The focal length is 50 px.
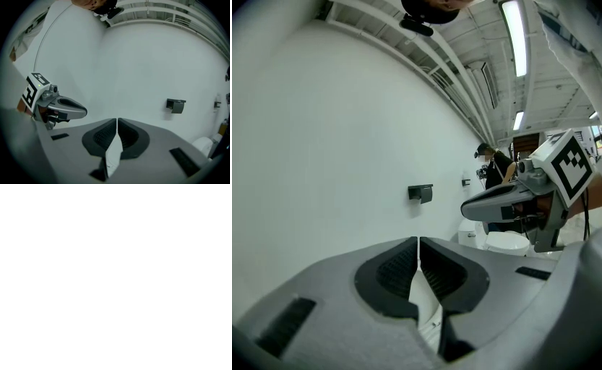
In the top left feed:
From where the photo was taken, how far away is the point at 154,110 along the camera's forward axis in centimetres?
49.4

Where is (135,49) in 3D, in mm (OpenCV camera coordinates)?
(265, -575, 603)

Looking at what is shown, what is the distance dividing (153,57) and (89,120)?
133.2 centimetres

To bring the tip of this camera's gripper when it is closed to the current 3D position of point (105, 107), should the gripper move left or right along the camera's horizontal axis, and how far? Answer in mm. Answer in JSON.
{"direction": "left", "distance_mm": 133}

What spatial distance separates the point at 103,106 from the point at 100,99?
0.121 meters

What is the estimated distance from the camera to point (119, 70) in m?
0.674

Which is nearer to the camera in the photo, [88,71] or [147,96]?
[147,96]

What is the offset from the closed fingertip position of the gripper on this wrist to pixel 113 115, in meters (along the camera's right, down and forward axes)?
(-0.024, 0.259, 0.559)

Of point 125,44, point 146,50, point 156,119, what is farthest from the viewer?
point 125,44

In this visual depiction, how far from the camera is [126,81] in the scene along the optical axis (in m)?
0.629

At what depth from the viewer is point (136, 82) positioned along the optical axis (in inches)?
23.13

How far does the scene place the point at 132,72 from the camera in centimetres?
61.0

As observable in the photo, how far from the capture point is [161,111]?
458mm

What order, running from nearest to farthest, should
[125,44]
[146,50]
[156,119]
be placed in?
[156,119] → [146,50] → [125,44]

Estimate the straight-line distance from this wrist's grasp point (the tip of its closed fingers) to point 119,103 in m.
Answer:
0.551

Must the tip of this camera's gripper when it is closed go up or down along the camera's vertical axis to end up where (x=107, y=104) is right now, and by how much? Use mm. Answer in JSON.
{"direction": "down", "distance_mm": 123}

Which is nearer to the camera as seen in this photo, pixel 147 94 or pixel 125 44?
pixel 147 94

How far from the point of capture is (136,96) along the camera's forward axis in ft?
1.894

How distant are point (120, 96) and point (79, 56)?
2.476 ft

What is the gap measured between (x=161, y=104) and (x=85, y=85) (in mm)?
1000

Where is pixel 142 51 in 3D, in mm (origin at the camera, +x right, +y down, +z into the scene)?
(347, -527, 566)

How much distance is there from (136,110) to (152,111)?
0.178 m

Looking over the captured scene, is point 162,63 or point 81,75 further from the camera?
point 81,75

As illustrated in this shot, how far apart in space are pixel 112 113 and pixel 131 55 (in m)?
0.794

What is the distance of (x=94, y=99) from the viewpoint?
803mm

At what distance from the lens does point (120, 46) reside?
0.694 meters

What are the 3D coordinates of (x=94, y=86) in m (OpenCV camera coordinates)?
(-0.330, -0.083, 0.815)
